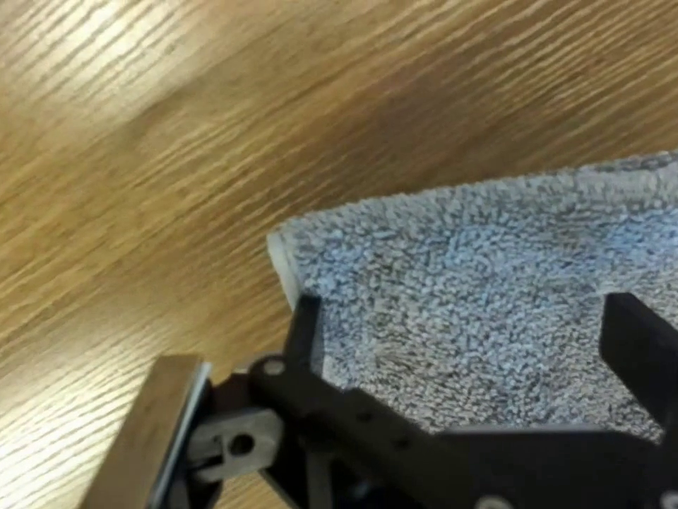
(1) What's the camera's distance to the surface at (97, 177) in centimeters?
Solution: 17.0 cm.
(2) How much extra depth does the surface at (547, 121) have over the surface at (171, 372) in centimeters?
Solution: 4.4 cm.
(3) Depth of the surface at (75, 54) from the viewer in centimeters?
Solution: 15.8 cm.
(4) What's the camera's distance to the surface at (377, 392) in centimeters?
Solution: 17.8 cm.
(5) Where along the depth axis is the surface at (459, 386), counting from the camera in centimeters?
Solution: 17.8 cm.
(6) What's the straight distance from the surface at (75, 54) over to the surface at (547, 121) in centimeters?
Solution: 14.1 cm.
